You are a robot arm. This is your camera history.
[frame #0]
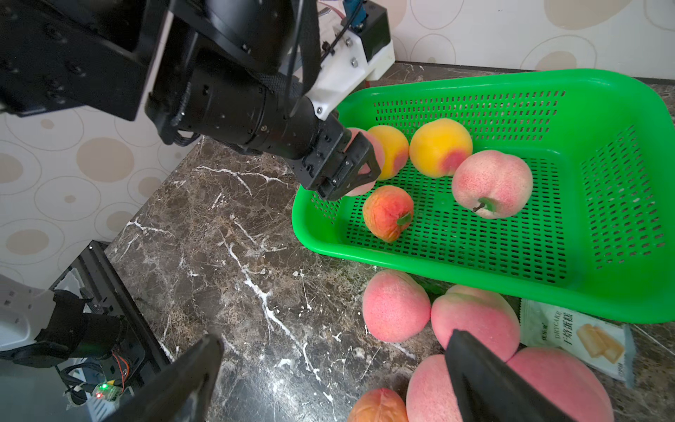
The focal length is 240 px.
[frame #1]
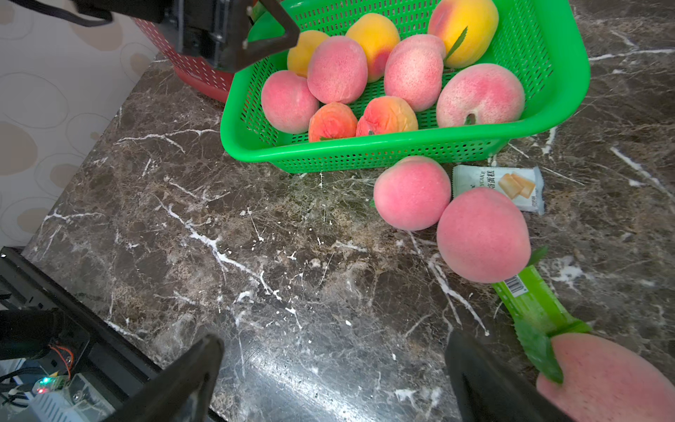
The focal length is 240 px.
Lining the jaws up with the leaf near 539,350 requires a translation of 16.3 cm right and 9.3 cm down.
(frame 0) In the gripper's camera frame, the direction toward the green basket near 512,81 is up.
